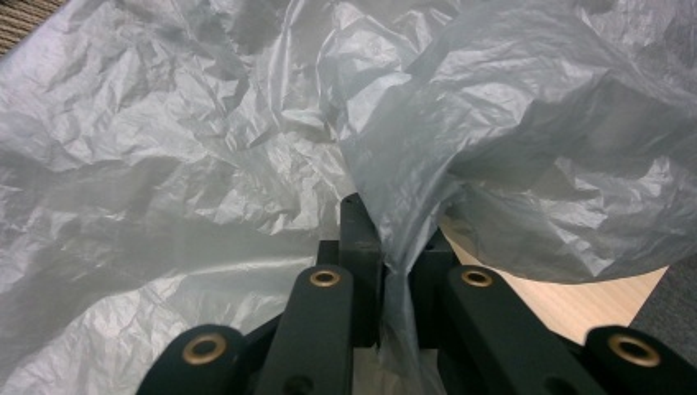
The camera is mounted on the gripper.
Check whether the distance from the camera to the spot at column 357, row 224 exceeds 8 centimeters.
Yes
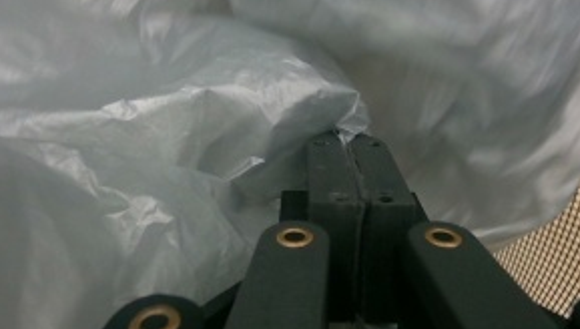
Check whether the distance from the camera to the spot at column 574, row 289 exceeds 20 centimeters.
Yes
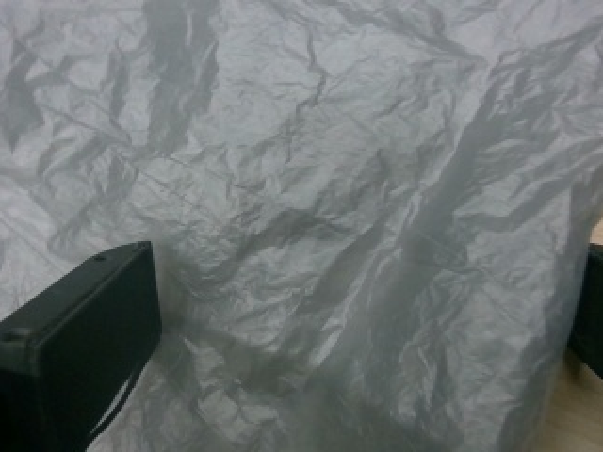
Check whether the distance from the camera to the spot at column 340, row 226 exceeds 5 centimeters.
Yes
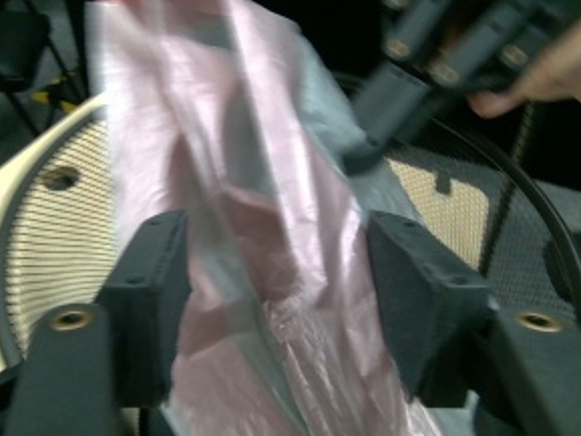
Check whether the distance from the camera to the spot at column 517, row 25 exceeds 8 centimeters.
Yes
